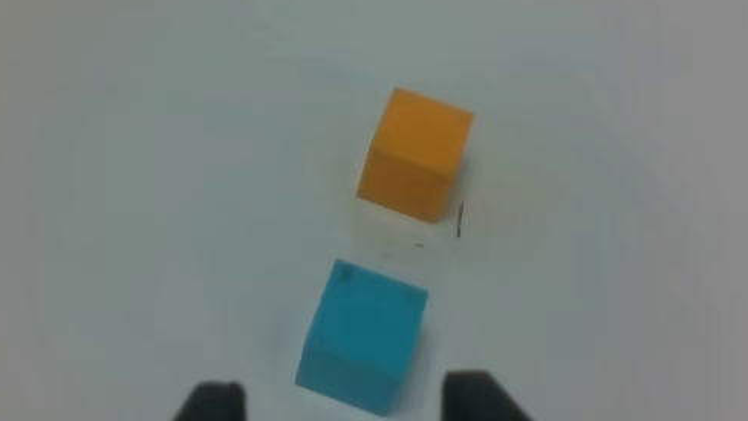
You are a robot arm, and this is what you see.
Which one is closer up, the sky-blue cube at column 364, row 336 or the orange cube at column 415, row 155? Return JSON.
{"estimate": "sky-blue cube"}
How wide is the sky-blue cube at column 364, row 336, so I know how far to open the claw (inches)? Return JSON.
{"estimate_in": 1.6}
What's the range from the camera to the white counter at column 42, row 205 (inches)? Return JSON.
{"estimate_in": 16.6}
